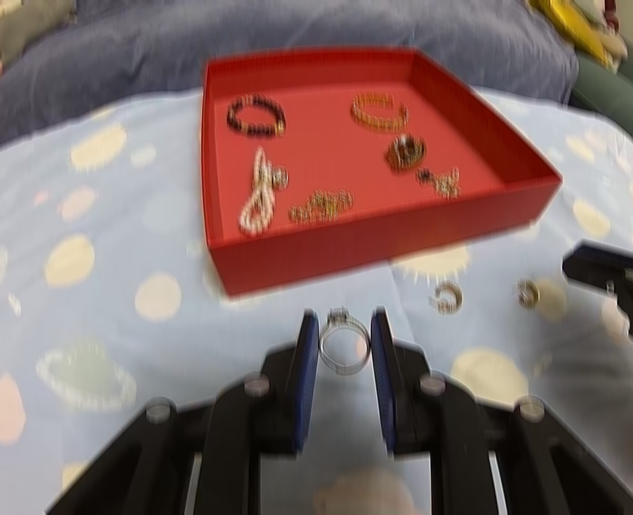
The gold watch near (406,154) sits 9.8 inches from the camera.
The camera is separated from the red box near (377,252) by 7.3 inches.
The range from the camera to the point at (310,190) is 9.3 inches.
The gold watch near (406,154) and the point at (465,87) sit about 4.2 inches from each other.
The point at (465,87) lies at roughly 10.3 inches from the camera.
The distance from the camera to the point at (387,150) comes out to 10.6 inches.
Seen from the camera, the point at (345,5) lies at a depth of 25.3 inches.
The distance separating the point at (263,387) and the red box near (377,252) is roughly 4.9 inches.
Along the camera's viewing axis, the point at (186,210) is 8.6 inches out.
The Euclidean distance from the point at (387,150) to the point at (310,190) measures 3.4 inches.
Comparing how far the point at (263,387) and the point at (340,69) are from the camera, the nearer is the point at (263,387).
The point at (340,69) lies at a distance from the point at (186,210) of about 9.1 inches.
